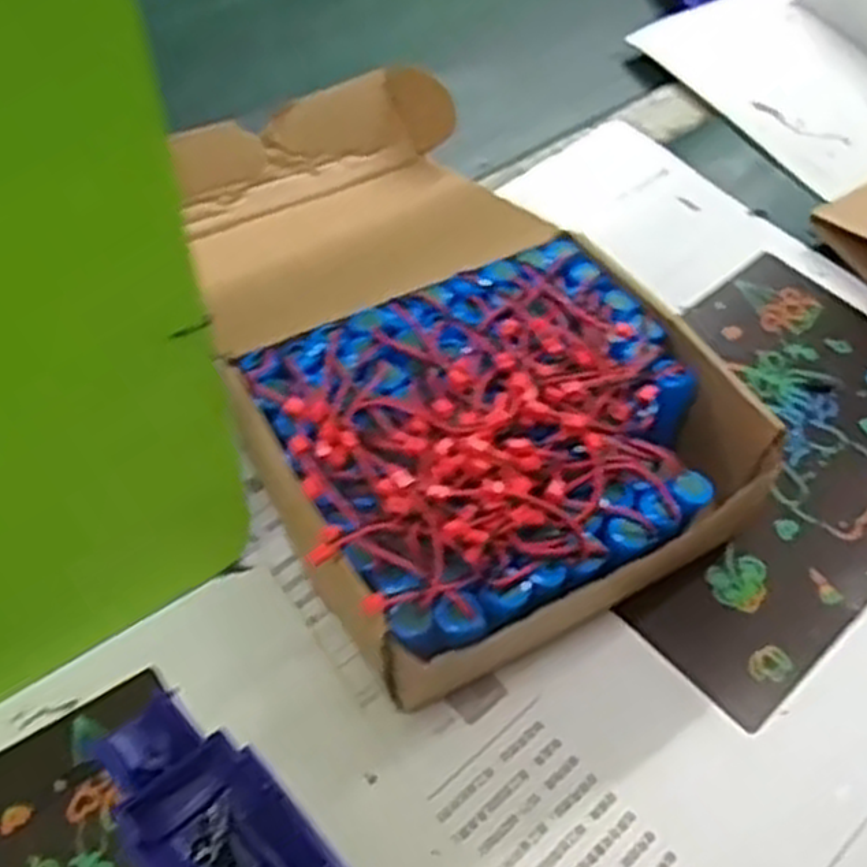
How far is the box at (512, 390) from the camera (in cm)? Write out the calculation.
Edge pixels: (323, 91), (606, 613)
Real size ≈ 25.3 cm
Size in pixels = √((606 - 323)² + (613 - 91)²) = 594 px
Focal length ≈ 1050 px
Depth = focal length × real size / size in pixels = 1050 × 25.3 / 594 = 44.7 cm
